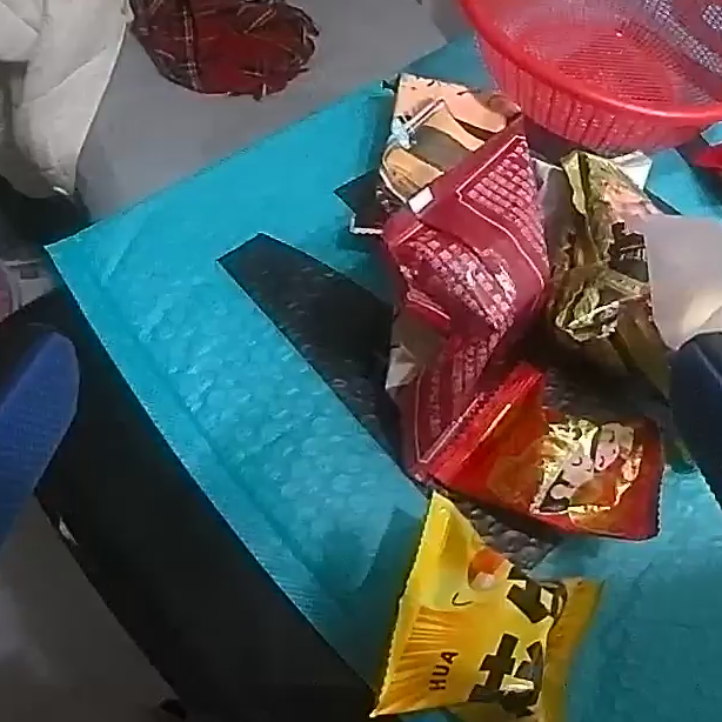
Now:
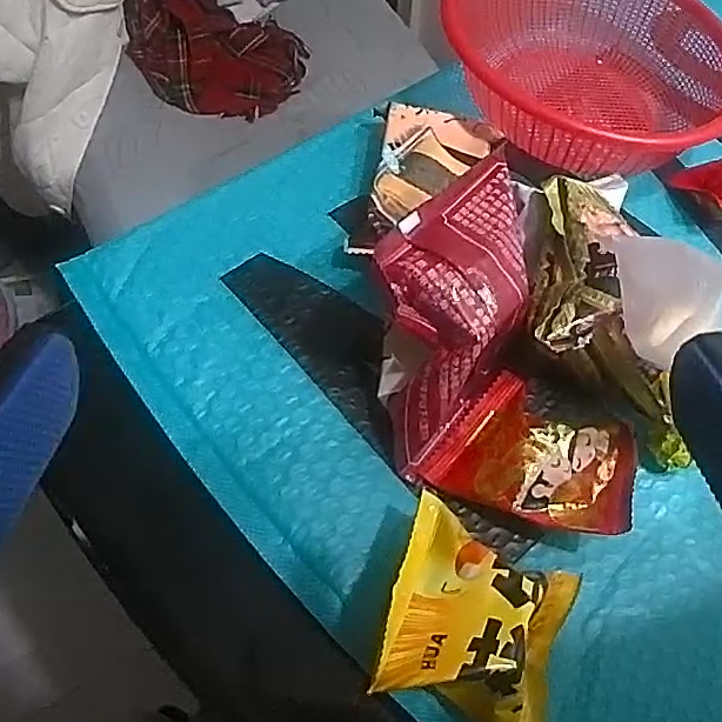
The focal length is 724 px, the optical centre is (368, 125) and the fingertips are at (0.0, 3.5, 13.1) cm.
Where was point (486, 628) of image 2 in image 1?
[501, 645]
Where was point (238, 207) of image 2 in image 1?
[238, 185]
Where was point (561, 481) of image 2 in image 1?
[582, 481]
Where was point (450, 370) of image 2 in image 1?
[465, 361]
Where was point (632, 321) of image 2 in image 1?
[660, 307]
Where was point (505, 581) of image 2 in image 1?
[521, 593]
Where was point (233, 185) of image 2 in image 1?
[233, 162]
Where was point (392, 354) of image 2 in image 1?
[401, 343]
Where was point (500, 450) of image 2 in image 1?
[517, 448]
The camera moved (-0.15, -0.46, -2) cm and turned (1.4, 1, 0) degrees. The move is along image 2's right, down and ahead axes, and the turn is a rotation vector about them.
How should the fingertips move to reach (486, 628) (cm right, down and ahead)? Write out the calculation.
In image 1: (501, 645)
Lens distortion: too large to triangulate
Estimated depth ≈ 17.5 cm
Right of the camera ≈ 3.5 cm
Down from the camera ≈ 15.0 cm
From the fingertips = (right, down, depth) − fingertips = (3.5, 15.0, 17.5) − (0.0, 3.5, 13.1) = (3.5, 11.5, 4.4) cm
Would the fingertips close on that exact spot? no
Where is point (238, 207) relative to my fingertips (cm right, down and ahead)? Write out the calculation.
In image 1: (238, 185)
Lens distortion: too large to triangulate
Estimated depth ≈ 33.9 cm
Right of the camera = (x − centre x) × depth ÷ focal length = (238 − 368) × 33.9 ÷ 724 = -6.1 cm
Down from the camera = (y − centre y) × depth ÷ focal length = (207 − 125) × 33.9 ÷ 724 = 3.8 cm
From the fingertips = (right, down, depth) − fingertips = (-6.1, 3.8, 33.9) − (0.0, 3.5, 13.1) = (-6.1, 0.3, 20.8) cm
Would the fingertips close on that exact spot? no
